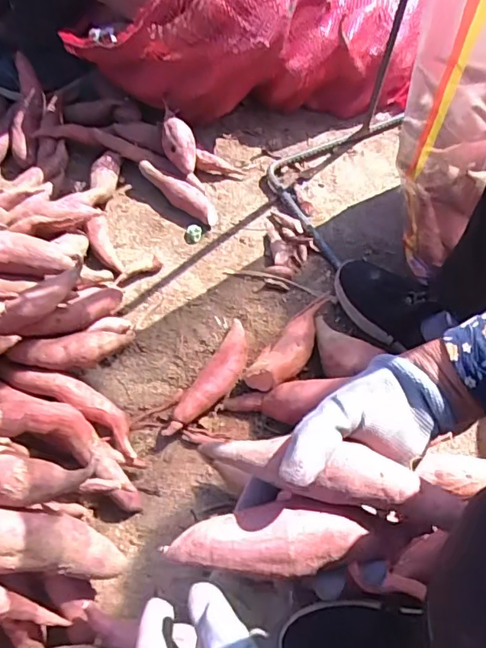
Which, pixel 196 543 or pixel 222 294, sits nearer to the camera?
pixel 196 543

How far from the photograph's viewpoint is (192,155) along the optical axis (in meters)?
0.83

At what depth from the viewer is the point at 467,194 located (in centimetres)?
55.7

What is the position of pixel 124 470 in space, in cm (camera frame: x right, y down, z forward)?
(-13.1, 16.3, 58.5)

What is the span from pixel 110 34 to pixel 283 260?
409 mm

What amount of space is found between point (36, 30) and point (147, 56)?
300 mm

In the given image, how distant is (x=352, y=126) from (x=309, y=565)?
86.5cm

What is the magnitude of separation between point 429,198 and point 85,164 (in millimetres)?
579

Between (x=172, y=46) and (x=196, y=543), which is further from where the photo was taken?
(x=172, y=46)

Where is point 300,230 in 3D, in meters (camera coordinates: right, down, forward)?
(0.089, -0.143, 0.808)

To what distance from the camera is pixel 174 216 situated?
2.713 feet

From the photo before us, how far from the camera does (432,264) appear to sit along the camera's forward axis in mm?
662

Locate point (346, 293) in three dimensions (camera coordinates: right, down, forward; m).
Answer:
(0.136, -0.040, 0.692)

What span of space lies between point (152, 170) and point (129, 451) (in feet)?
1.53

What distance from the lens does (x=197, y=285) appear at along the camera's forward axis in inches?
29.73

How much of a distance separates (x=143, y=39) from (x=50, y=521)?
2.168ft

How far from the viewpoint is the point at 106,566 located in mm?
467

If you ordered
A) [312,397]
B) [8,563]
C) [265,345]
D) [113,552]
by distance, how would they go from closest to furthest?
1. [8,563]
2. [113,552]
3. [312,397]
4. [265,345]

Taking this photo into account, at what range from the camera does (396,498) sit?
0.977 feet

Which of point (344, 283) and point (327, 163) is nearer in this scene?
point (344, 283)

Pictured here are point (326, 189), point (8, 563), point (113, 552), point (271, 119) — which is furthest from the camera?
point (271, 119)

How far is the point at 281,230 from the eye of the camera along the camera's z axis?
2.647 feet

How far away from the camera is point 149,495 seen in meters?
0.58
